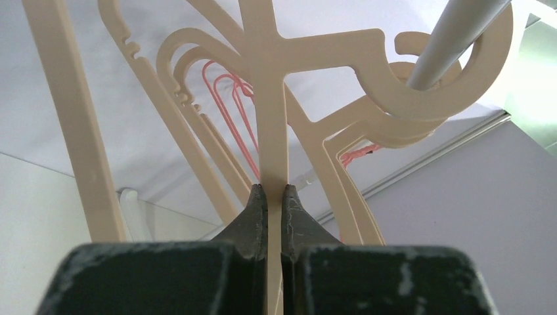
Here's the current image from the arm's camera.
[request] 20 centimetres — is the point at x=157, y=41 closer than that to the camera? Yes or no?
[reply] No
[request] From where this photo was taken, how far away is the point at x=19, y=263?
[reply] 39.4 centimetres
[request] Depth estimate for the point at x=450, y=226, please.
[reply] 87.7 centimetres
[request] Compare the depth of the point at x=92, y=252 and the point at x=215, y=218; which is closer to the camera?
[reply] The point at x=92, y=252
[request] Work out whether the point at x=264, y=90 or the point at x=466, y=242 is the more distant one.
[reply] The point at x=466, y=242
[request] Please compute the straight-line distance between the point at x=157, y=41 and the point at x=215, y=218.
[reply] 54.9 centimetres
